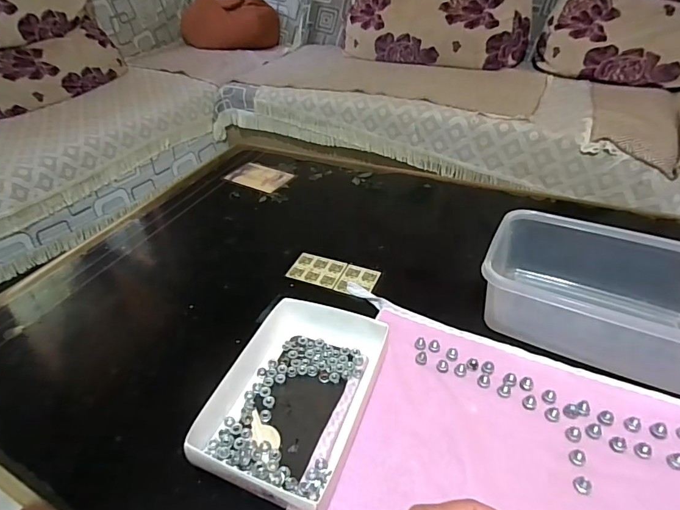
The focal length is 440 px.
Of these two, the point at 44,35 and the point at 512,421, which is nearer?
the point at 512,421

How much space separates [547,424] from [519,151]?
35.56 inches

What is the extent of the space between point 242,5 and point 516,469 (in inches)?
75.24

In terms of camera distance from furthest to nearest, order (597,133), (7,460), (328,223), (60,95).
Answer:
1. (60,95)
2. (597,133)
3. (328,223)
4. (7,460)

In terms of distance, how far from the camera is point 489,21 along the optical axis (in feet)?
4.883

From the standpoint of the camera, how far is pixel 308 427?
17.47 inches

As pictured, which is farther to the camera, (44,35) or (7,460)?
(44,35)

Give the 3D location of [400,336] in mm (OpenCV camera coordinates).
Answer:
(69, 95, 526)

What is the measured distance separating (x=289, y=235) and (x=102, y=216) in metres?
0.753

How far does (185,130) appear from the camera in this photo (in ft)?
4.603

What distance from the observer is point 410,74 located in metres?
1.523

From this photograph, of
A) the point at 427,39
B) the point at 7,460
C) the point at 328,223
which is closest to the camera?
the point at 7,460

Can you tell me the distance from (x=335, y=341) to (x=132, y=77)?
1.399 meters

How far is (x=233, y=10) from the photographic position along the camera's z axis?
68.98 inches

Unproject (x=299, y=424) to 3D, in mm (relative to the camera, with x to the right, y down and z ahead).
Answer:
(-43, 170, 446)

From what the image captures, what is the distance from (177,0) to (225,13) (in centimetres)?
30.3

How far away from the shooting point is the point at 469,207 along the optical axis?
74.8 centimetres

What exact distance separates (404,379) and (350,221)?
1.055ft

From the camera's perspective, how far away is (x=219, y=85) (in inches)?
59.43

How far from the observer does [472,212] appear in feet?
2.415

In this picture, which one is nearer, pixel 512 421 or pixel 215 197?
pixel 512 421

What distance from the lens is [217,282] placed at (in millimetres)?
606

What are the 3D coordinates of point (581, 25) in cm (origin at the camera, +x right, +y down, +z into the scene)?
(76.5, -73.6, 144.0)
